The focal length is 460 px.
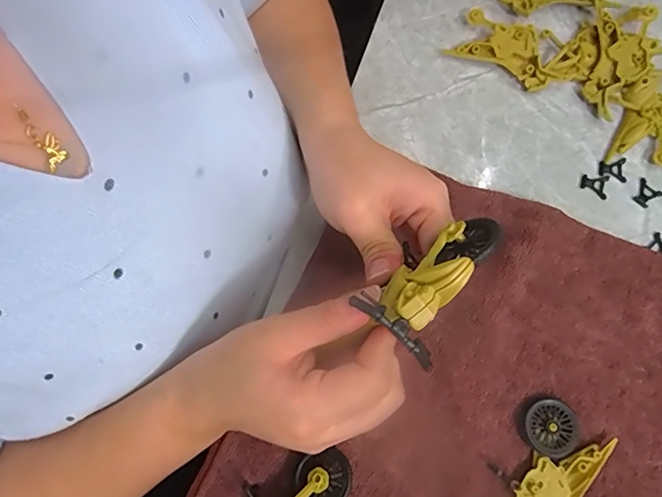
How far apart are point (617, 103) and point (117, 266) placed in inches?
15.44

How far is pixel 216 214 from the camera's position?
259 millimetres

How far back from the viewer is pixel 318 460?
30.3cm

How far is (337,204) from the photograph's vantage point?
0.248 meters

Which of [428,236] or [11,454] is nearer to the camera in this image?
[428,236]

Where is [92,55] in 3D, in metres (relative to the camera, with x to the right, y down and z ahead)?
(-0.099, -0.080, 0.197)

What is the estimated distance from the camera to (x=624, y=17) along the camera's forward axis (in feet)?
1.288

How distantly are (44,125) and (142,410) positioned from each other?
0.153 m

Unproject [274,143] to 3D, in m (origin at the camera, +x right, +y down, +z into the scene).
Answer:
(-0.034, -0.064, 0.280)

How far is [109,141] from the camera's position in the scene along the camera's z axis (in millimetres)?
208

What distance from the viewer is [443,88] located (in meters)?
0.394

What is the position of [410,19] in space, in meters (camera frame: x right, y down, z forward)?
(0.073, -0.207, 0.412)

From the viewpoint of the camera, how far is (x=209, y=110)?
24.3cm

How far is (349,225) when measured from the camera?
0.820ft

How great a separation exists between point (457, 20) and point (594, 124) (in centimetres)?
15.1

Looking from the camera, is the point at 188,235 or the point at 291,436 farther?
the point at 188,235

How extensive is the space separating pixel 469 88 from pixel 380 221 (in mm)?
207

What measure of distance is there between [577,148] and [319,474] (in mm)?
321

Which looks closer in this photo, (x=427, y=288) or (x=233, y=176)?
(x=427, y=288)

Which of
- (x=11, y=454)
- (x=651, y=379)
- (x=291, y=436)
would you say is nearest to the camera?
(x=291, y=436)

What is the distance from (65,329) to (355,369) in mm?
135

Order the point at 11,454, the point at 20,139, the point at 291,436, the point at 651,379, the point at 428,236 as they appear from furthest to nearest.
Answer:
the point at 651,379
the point at 11,454
the point at 428,236
the point at 291,436
the point at 20,139

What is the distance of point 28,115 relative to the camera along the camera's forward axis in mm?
183
